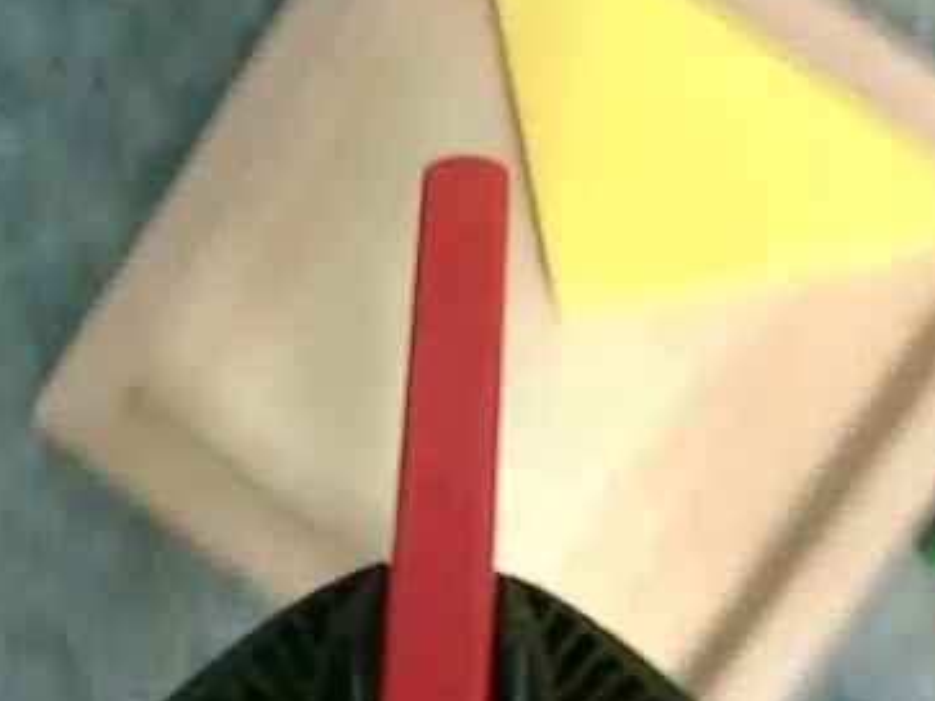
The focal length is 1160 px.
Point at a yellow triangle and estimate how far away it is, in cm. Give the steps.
Position in the image: (699, 166)
Edge pixels: (557, 301), (749, 26)
Size in the image = sqrt((749 - 557)^2 + (301 - 26)^2) = 335 px
True size: about 5.0 cm
Distance from the camera = focal length * true size / size in the image = 1160 * 5.0 / 335 = 17.3 cm
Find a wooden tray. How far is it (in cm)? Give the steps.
Position in the image: (717, 470)
Edge pixels: (241, 74), (908, 536)
Size in the image = sqrt((908 - 241)^2 + (536 - 74)^2) = 811 px
True size: about 12.5 cm
Distance from the camera = focal length * true size / size in the image = 1160 * 12.5 / 811 = 17.9 cm
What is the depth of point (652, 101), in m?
0.175
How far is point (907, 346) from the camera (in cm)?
18.1
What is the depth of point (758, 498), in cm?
18.5
